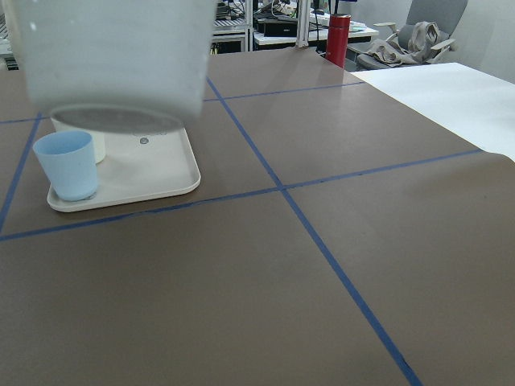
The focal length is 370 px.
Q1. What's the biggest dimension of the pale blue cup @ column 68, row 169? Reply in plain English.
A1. close to 100mm

